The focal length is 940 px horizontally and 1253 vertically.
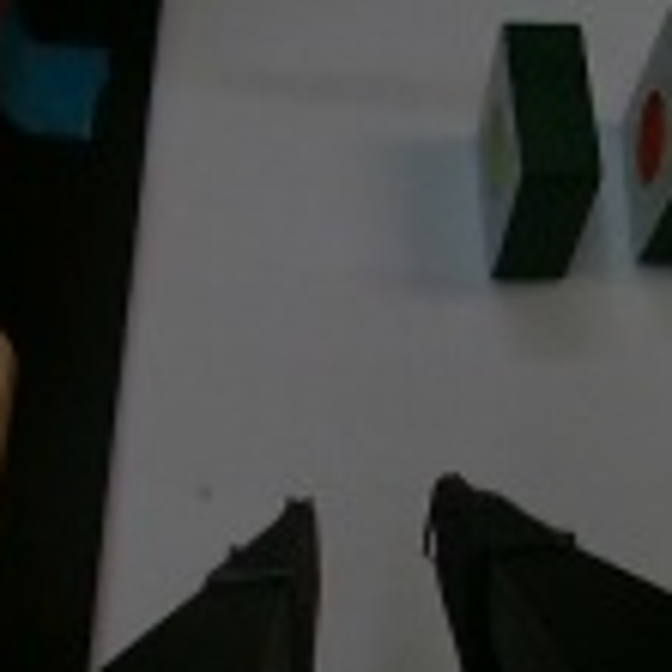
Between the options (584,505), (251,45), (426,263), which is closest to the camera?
(584,505)

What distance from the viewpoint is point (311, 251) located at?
0.795ft

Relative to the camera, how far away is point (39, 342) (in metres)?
0.232

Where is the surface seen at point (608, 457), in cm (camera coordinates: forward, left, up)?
(22.6, -6.7, -2.2)

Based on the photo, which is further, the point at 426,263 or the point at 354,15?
the point at 354,15

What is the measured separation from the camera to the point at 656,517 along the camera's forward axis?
8.69 inches

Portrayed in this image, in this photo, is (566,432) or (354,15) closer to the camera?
(566,432)

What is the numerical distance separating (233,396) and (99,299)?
0.040 m

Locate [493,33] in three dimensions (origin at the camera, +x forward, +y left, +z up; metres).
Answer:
(0.270, -0.045, 0.065)

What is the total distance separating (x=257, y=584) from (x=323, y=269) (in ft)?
0.442

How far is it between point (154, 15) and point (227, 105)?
0.033 meters

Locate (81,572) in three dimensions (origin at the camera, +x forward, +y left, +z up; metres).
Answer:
(0.212, 0.058, -0.040)

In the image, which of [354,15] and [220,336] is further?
[354,15]

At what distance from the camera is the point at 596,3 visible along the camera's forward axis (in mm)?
275

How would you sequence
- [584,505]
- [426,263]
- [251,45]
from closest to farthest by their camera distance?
1. [584,505]
2. [426,263]
3. [251,45]

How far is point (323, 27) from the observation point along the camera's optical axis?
26.8cm

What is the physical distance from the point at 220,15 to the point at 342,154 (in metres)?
0.049

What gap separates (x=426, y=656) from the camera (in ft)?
0.680

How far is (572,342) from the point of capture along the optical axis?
0.236 metres

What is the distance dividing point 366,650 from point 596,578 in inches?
4.36

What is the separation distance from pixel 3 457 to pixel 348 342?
0.085 m

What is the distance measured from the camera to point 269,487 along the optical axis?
8.65 inches

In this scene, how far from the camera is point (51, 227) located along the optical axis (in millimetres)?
244
